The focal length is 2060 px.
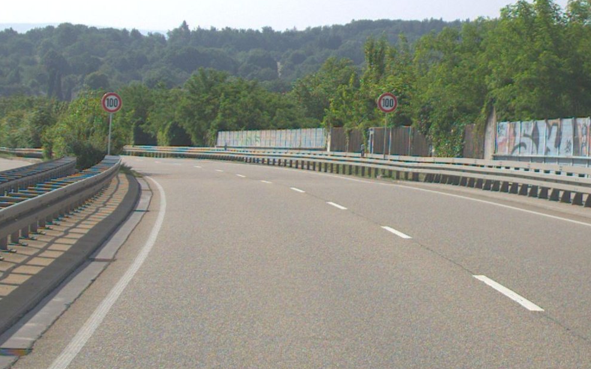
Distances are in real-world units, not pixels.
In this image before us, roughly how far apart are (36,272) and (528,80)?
1884 inches

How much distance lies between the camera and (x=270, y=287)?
20.0 m

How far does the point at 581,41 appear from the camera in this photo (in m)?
67.5

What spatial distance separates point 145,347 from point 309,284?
6.03 metres

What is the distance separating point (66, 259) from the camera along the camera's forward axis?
75.1 ft

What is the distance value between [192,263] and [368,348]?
899 cm

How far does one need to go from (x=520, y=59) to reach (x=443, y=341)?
53.7m

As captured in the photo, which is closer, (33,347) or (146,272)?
(33,347)

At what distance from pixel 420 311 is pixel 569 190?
28540mm

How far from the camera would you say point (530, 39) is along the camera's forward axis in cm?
6614

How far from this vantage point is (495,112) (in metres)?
76.0

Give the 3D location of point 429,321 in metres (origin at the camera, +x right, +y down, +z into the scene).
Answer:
(1.09, 1.11, 16.71)

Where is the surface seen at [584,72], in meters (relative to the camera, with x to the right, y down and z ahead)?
(9.06, -3.48, 64.28)

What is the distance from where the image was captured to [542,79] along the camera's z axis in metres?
64.1

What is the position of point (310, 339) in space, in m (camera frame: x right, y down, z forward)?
(0.11, 1.14, 15.15)

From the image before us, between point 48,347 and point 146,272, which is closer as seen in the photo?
point 48,347

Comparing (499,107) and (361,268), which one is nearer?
(361,268)

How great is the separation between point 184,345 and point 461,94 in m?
65.6

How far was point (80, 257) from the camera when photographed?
76.0 feet

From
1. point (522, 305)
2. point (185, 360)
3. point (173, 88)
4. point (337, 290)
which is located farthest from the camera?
point (173, 88)

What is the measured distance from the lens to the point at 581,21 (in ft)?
230

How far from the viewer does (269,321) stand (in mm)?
16574

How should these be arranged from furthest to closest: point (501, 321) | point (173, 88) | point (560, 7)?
point (173, 88) → point (560, 7) → point (501, 321)
